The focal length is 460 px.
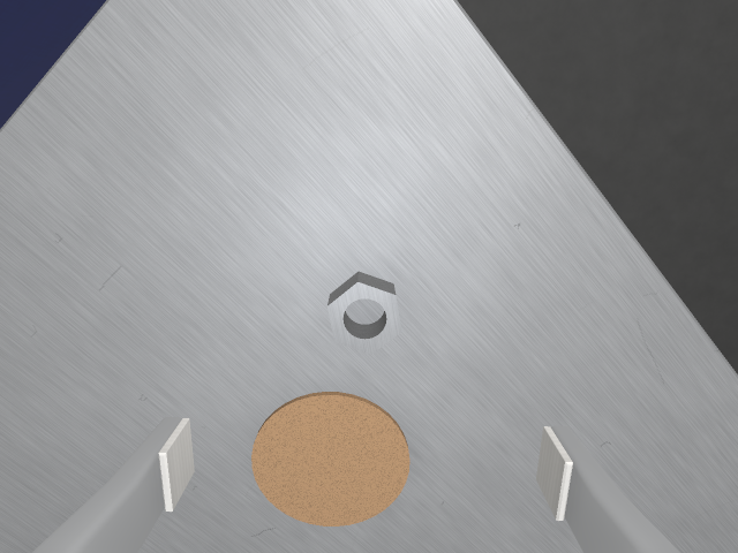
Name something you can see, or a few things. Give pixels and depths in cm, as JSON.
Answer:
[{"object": "nut", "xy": [360, 332], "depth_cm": 26.8}, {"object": "coaster", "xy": [330, 459], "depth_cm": 30.4}]

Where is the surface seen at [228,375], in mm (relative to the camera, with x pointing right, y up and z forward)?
(-88, -62, 289)

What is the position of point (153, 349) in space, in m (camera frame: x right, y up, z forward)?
(-0.132, -0.045, 0.284)

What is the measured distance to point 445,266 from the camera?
269 millimetres

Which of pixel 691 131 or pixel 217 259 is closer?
pixel 217 259

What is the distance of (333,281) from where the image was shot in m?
0.271

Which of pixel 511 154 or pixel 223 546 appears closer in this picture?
pixel 511 154

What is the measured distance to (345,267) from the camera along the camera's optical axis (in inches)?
10.57

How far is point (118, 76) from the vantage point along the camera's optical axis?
0.777 ft

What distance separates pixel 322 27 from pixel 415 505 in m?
0.304

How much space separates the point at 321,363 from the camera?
11.31 inches

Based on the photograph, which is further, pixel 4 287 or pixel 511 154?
pixel 4 287

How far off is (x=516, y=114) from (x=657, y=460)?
0.819 ft

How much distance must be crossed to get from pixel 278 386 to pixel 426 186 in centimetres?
15.4

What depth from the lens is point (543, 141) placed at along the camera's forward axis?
0.248m

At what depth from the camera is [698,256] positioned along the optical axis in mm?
1198

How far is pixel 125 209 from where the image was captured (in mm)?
257

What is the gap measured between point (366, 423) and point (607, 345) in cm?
15.8
